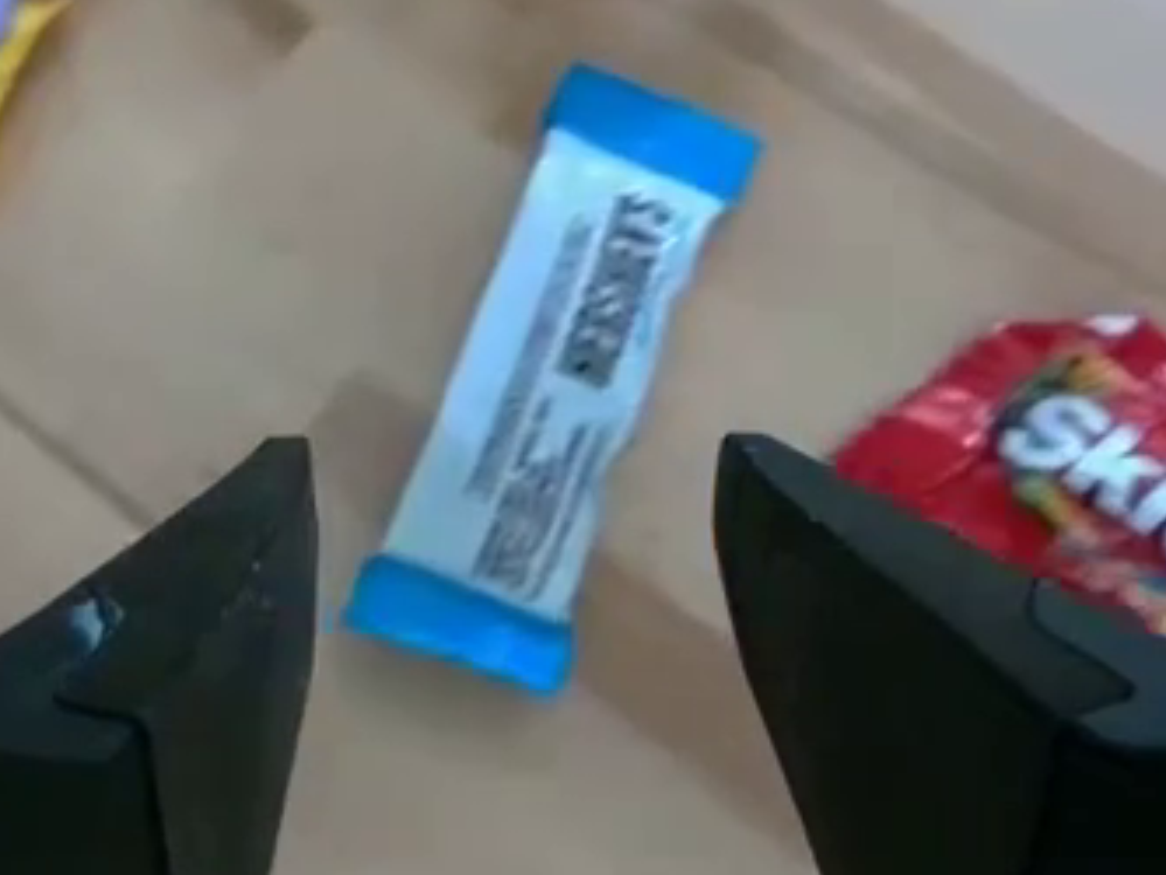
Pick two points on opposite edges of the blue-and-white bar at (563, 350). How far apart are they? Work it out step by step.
Real size ≈ 9.2 cm
Edges: (450, 658), (657, 96)
Size in pixels = √((657 - 450)² + (658 - 96)²) = 599 px
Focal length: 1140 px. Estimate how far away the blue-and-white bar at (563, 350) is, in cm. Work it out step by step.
Distance = focal length · real size / size in pixels = 1140 · 9.2 / 599 = 17.5 cm
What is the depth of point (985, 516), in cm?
16.8
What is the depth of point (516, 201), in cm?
19.1
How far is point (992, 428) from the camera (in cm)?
17.2
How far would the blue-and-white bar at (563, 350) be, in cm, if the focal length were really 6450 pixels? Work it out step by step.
Distance = focal length · real size / size in pixels = 6450 · 9.2 / 599 = 99.1 cm
